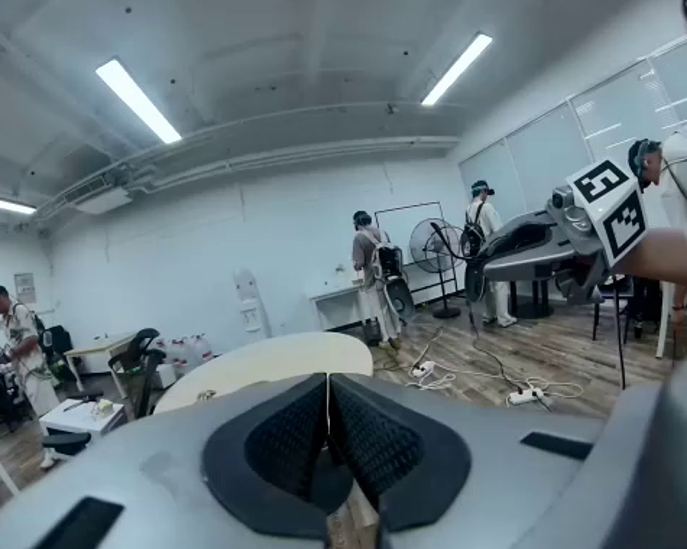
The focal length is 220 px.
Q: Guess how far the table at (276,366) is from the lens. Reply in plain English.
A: About 0.96m.
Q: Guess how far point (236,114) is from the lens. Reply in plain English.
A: 2.53m from the camera.
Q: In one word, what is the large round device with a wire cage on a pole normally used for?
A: Cooling
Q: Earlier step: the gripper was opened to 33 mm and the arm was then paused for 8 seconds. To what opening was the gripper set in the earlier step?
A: 33 mm
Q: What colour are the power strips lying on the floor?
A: The power strips on the floor are white.
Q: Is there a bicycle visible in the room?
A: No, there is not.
